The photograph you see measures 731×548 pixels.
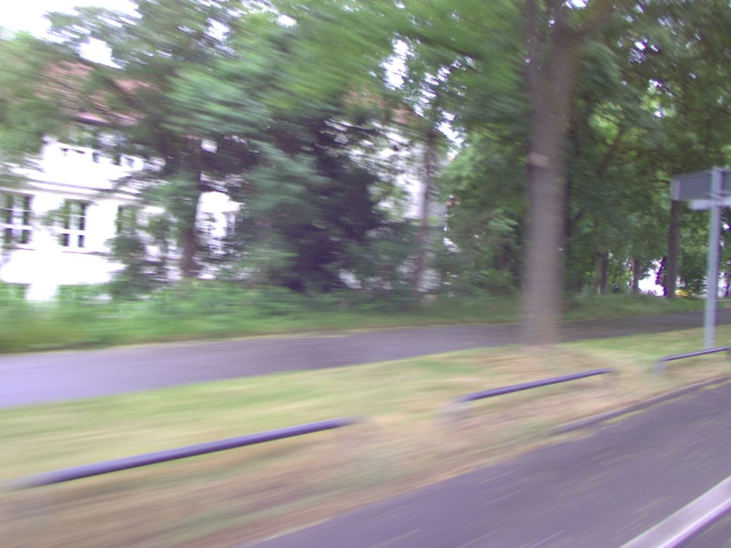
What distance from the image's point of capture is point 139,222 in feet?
72.1

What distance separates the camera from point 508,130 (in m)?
15.2

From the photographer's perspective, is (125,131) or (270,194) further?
(125,131)

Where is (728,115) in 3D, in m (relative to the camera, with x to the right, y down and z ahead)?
(11.21, -4.81, 22.36)

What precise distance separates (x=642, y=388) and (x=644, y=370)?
29.3 inches

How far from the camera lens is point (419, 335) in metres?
11.5

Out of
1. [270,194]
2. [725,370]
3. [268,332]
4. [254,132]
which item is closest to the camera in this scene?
[725,370]

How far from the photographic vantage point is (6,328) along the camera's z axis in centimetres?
773

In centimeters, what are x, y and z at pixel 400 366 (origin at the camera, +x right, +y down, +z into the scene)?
(38, 103, 773)

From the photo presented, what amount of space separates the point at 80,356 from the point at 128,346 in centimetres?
110

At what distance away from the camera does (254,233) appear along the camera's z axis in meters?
14.6

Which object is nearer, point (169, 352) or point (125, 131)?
point (169, 352)

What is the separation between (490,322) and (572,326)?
6.07 feet

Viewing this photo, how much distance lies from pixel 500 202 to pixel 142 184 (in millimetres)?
11053

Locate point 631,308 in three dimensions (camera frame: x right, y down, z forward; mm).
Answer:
(8127, 1045, 21735)

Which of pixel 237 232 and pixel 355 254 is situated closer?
pixel 355 254

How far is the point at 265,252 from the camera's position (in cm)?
1160

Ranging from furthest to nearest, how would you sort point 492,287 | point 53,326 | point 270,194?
point 492,287, point 270,194, point 53,326

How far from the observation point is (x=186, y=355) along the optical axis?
814 centimetres

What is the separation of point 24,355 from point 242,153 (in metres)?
8.48

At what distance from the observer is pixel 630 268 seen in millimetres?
60463

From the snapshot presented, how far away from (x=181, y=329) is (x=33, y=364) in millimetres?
2908

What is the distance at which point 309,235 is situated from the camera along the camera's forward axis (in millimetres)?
14397
